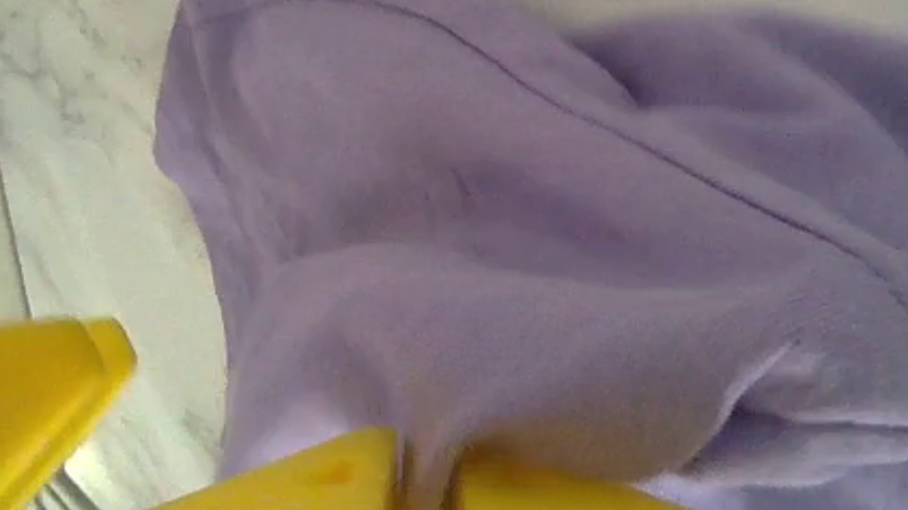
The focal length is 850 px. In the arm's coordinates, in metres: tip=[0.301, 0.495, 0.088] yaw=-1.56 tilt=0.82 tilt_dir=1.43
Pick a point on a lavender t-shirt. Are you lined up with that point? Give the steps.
Lavender t-shirt: at (594, 248)
Spot straight below the gripper: (740, 273)
Offset right in the image ≈ -0.017 m
Offset up in the image ≈ 0.004 m
Image right, in the arm's axes = (cos(yaw), sin(yaw)) = (cos(-1.56), sin(-1.56)) = (0.011, -1.000)
Image up, in the arm's axes = (-sin(yaw), cos(yaw)) = (1.000, 0.011)
Move = offset right * image right + offset up * image up = -0.017 * (0.011, -1.000) + 0.004 * (1.000, 0.011) = (0.004, 0.017) m
New position = tip + move = (0.301, 0.495) + (0.004, 0.017) = (0.305, 0.512) m
Length of the move = sqrt(0.004^2 + 0.017^2) = 0.017 m
Lined up (within 0.02 m)? 0.017 < 0.02, so yes
